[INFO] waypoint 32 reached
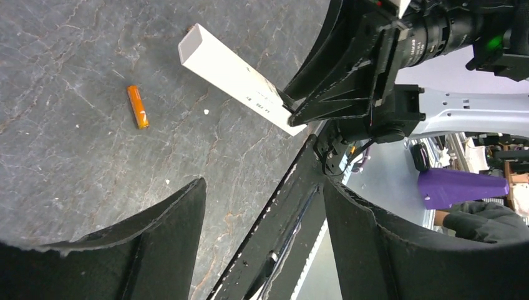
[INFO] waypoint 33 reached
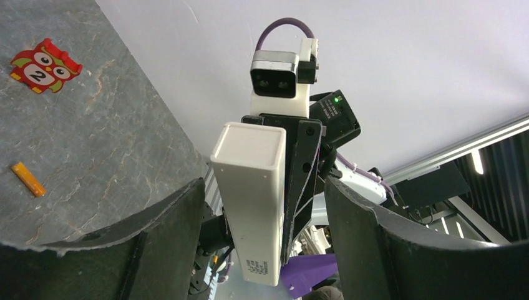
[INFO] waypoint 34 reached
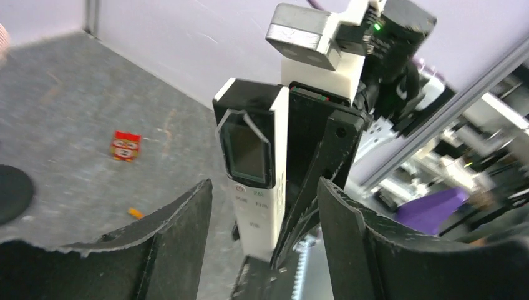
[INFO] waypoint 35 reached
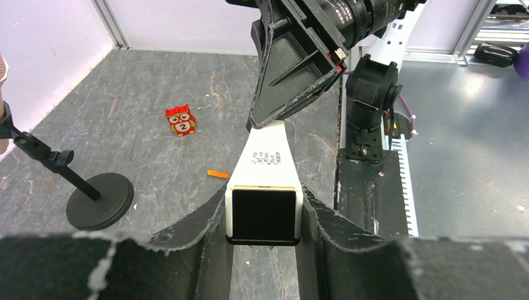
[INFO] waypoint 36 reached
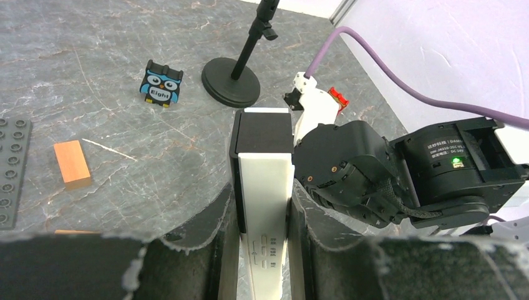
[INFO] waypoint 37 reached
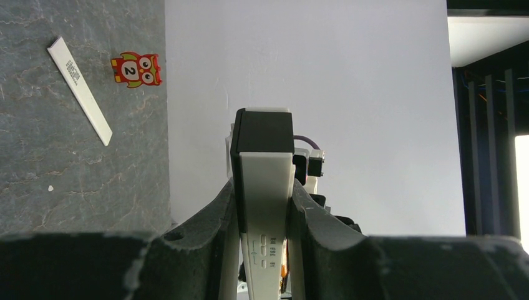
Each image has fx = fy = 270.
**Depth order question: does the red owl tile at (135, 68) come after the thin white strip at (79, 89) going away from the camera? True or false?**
true

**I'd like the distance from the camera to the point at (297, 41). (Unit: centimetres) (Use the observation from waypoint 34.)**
15.8

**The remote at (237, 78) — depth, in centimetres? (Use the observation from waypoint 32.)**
21.9

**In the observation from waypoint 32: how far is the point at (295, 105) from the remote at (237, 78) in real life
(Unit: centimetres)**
8.7

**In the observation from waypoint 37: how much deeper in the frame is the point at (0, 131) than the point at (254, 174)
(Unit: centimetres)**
12.2

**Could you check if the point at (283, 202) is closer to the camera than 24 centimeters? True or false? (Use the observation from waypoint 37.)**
true

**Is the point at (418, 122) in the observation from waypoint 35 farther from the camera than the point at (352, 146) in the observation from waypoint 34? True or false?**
true

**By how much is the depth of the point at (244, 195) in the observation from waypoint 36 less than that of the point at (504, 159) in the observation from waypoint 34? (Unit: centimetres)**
75.7

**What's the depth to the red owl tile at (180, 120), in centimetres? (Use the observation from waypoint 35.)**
55.6

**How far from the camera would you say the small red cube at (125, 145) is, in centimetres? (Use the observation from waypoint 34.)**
53.7

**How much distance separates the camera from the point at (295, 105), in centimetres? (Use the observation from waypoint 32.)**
28.5

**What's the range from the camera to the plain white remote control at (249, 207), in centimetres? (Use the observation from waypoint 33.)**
13.2

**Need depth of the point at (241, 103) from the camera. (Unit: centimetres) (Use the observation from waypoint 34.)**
11.6

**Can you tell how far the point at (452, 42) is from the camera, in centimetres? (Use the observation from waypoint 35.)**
70.3

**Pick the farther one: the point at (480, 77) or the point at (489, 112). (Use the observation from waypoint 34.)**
point at (489, 112)

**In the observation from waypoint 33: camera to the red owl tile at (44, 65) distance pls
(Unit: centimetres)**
33.6

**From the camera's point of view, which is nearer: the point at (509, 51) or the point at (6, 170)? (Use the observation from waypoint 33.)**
point at (6, 170)

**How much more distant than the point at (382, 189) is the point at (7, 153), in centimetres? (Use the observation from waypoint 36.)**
7.0

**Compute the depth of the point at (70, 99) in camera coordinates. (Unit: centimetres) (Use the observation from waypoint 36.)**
35.8

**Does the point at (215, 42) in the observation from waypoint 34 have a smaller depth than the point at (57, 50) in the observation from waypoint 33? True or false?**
false

